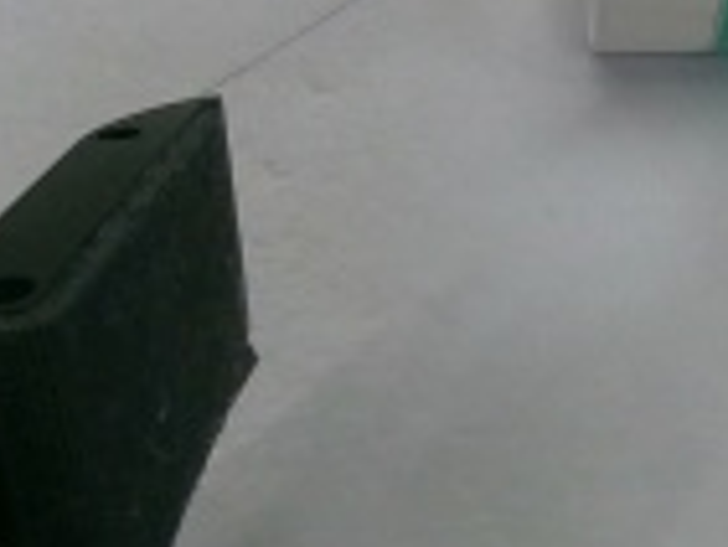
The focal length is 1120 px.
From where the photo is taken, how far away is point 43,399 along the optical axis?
0.244 ft

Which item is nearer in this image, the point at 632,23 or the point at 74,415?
the point at 74,415

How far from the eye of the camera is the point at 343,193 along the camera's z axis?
5.51 inches

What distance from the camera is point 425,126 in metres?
0.143

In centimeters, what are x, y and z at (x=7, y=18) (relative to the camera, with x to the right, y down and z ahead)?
(-4.6, -3.4, 15.6)

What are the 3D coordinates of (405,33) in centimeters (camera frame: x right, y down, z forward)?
(0.6, -3.2, 14.8)

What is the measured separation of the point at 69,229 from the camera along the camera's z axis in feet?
0.271

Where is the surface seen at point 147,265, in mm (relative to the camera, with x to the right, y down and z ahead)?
(-16, -1, 87)

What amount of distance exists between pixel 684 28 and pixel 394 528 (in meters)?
0.067

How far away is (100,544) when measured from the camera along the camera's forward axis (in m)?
0.080

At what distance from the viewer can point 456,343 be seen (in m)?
0.130

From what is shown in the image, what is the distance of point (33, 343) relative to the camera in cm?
7.3

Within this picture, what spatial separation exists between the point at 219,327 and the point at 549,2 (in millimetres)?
71

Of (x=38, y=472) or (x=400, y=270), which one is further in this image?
(x=400, y=270)

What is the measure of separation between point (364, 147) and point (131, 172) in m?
0.056

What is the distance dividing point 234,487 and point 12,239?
5.3cm

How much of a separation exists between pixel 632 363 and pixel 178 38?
73 millimetres

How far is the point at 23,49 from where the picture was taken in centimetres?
15.3

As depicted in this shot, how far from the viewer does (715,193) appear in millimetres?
135

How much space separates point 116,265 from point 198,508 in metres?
0.052

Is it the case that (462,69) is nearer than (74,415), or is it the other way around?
(74,415)
